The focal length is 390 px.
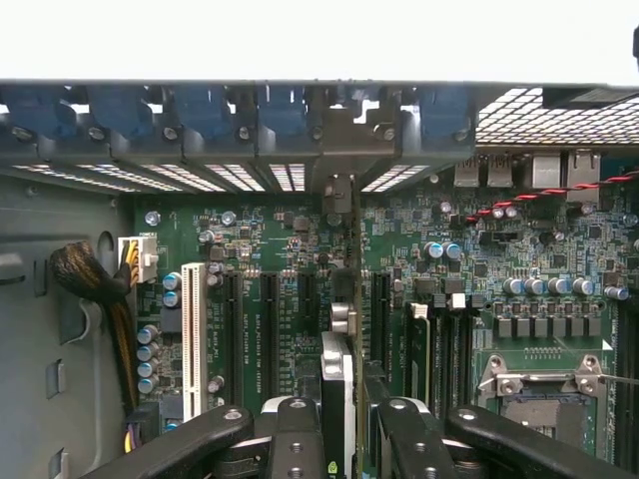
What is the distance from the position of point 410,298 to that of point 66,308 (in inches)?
6.66

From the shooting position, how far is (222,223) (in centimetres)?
21.8

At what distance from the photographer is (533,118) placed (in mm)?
144

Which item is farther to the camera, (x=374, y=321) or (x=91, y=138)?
(x=374, y=321)

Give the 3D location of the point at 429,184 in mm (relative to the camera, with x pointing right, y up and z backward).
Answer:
(62, 34, -219)

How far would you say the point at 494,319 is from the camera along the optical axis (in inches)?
8.71

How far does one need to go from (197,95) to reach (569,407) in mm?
252

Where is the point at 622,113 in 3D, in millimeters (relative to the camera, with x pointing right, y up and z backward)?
(108, 47, -138)

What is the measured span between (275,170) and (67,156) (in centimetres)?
6.1

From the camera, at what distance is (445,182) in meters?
0.211

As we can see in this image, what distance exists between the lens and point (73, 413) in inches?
6.78

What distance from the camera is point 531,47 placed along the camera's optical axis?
0.070 m

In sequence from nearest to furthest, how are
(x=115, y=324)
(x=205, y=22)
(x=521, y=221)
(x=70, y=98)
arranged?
(x=205, y=22) → (x=70, y=98) → (x=115, y=324) → (x=521, y=221)

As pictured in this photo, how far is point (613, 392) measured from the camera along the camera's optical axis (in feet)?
0.746

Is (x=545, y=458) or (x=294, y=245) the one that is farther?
(x=294, y=245)

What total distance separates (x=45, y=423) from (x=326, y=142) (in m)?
0.156

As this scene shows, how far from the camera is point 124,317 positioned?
0.201m

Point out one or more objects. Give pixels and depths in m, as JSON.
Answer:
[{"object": "gpu", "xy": [344, 374], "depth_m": 0.143}, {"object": "green motherboard", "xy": [261, 250], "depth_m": 0.219}, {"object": "processor socket", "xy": [544, 390], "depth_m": 0.223}]
